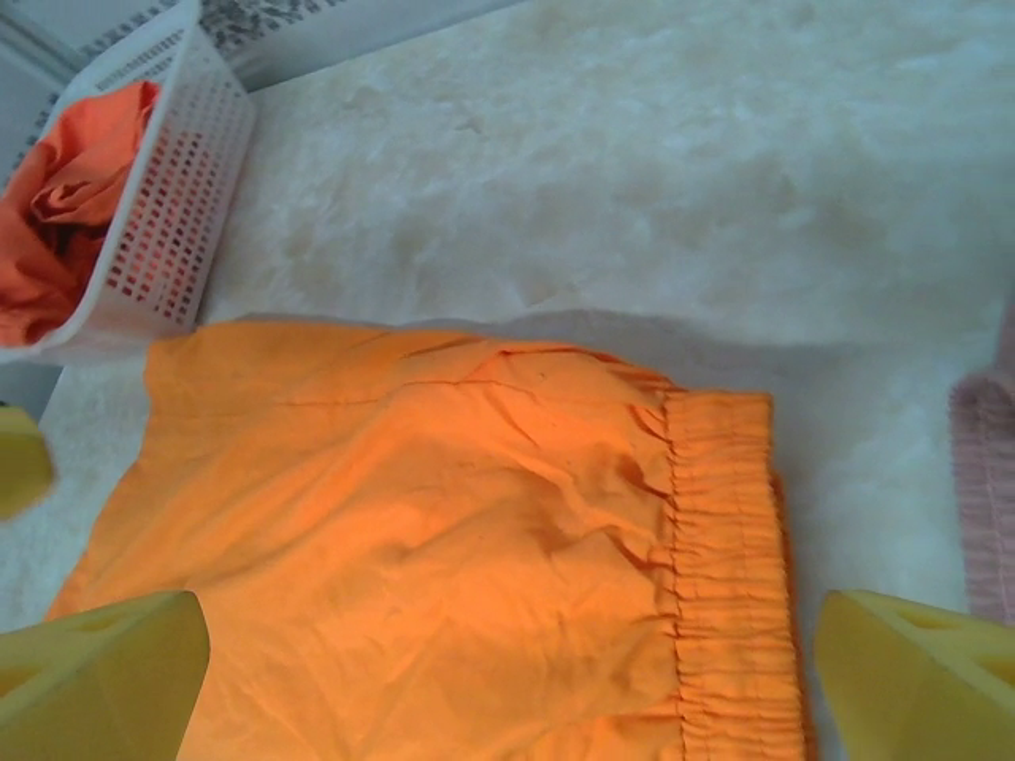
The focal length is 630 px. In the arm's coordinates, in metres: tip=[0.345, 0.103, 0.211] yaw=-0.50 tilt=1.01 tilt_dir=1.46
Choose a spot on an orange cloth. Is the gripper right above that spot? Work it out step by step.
Orange cloth: at (455, 546)
Spot straight below the gripper: (746, 656)
Offset right in the image ≈ -0.117 m
Offset up in the image ≈ 0.050 m
Image right, in the arm's axes = (cos(yaw), sin(yaw)) = (cos(-0.50), sin(-0.50)) = (0.878, -0.479)
Image up, in the arm's axes = (-sin(yaw), cos(yaw)) = (0.479, 0.878)
Move = offset right × image right + offset up × image up = -0.117 × (0.878, -0.479) + 0.050 × (0.479, 0.878) = (-0.079, 0.100) m
Goal = tip + move = (0.345, 0.103) + (-0.079, 0.100) = (0.266, 0.203) m
Distance to move = √((-0.079)² + 0.100²) = 0.127 m
Lined up (within 0.02 m)? 0.127 ≥ 0.02, so no
